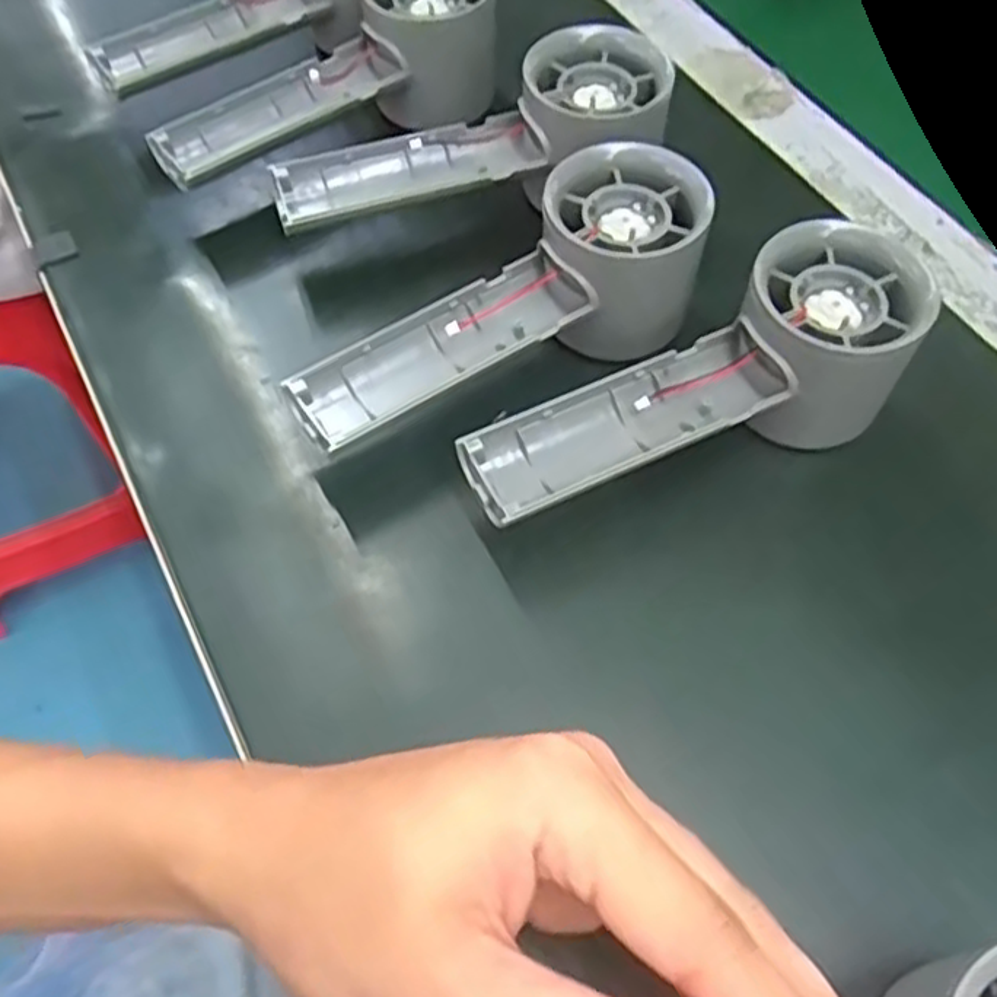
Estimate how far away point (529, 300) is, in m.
0.290
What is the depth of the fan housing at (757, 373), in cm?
29.8
